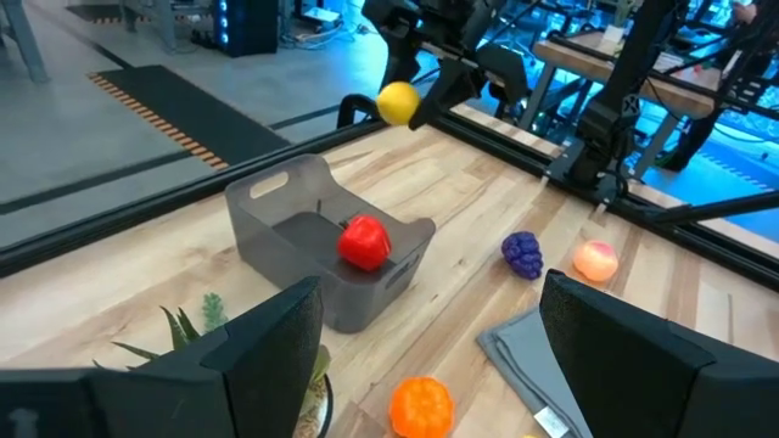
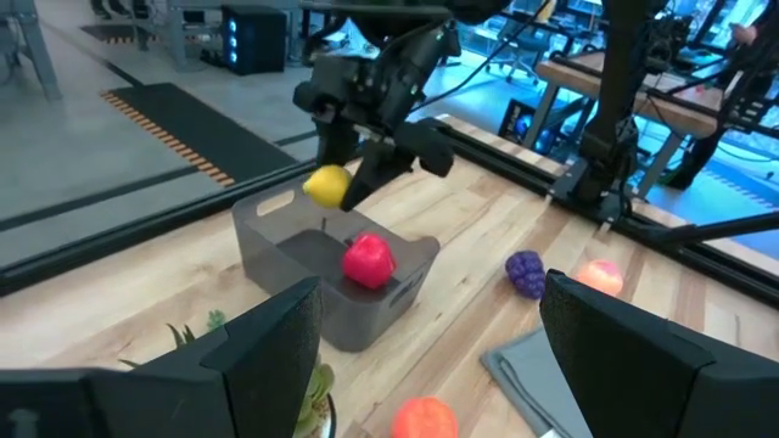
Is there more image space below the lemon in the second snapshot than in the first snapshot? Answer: no
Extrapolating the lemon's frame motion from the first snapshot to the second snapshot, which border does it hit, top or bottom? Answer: bottom
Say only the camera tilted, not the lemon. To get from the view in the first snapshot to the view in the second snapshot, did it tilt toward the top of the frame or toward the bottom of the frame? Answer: toward the top of the frame
